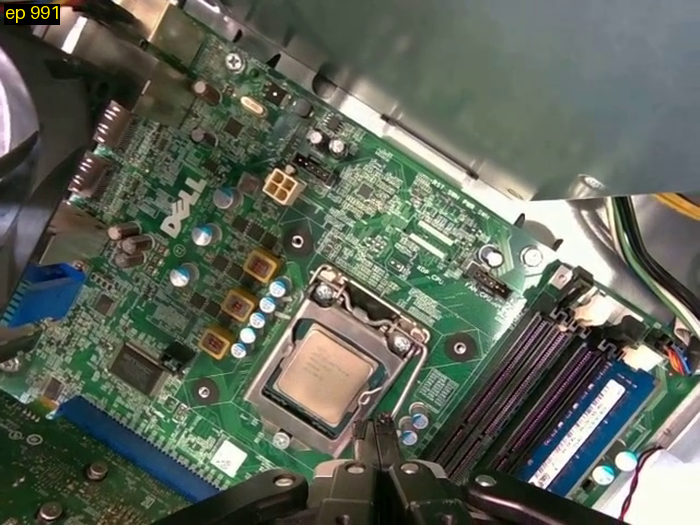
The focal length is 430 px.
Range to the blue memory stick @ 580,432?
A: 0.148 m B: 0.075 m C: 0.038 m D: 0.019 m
A
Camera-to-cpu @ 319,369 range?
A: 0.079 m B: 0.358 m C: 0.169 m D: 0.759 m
C
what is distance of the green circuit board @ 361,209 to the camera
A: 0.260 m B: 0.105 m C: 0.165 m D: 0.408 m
C
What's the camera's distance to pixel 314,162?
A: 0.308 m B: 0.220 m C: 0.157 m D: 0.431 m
C
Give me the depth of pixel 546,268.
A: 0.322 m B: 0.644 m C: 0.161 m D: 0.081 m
C
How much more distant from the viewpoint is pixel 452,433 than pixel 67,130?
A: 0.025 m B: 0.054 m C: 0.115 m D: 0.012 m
B
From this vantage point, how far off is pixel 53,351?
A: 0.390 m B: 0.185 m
B
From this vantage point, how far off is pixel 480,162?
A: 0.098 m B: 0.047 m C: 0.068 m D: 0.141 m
D
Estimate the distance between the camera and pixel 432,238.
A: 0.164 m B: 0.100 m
A
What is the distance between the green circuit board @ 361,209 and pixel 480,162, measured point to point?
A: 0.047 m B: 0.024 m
A
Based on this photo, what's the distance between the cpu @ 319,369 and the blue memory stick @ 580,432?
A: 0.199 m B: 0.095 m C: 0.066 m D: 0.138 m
B
